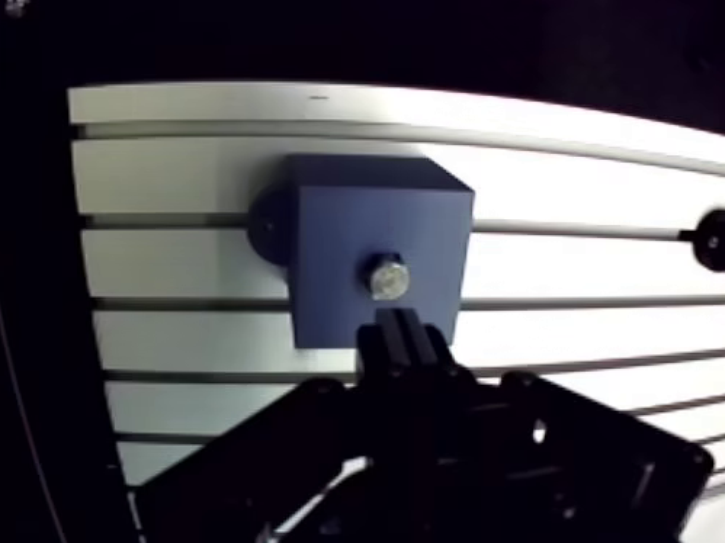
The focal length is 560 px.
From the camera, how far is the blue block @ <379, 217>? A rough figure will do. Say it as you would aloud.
two hundred twenty-nine millimetres
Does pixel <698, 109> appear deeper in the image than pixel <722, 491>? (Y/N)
N
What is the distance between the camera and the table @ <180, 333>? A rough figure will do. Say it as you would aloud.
three hundred eleven millimetres
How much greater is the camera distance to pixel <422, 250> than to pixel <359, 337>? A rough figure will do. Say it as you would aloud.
sixty-nine millimetres
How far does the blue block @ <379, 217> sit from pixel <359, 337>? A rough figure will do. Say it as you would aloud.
seventy-four millimetres
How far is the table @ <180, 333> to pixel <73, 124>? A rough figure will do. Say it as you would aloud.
one hundred thirty-five millimetres
